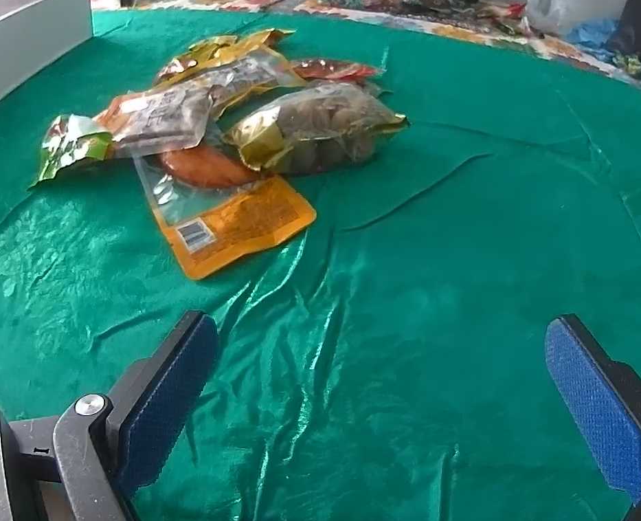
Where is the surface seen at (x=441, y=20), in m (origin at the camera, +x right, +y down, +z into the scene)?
(0.317, -0.644, 0.986)

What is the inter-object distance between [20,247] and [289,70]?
0.332m

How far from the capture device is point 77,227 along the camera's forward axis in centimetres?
26.7

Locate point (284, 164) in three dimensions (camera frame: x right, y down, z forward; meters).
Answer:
(-0.027, -0.067, 0.297)

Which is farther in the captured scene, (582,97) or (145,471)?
(582,97)

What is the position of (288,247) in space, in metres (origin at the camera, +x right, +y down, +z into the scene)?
(-0.020, -0.008, 0.266)

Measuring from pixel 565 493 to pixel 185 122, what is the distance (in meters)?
0.337

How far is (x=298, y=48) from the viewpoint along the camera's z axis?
528 mm

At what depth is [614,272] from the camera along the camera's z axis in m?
0.261

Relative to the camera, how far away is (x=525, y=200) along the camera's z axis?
316mm

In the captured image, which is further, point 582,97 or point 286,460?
point 582,97

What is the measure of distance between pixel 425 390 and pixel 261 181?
0.178 meters

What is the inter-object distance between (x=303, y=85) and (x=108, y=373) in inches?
13.56

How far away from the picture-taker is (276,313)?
0.233 metres

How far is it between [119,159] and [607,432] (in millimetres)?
365

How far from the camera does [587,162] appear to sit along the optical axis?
369 mm

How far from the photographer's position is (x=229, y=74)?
393 millimetres

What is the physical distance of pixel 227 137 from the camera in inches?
12.51

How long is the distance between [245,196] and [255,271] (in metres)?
0.060

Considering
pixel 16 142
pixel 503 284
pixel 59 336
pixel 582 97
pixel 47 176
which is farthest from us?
pixel 582 97

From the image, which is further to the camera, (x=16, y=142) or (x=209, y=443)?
(x=16, y=142)

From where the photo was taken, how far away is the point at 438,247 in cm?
27.5

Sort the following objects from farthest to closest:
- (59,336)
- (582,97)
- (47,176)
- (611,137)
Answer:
(582,97), (611,137), (47,176), (59,336)
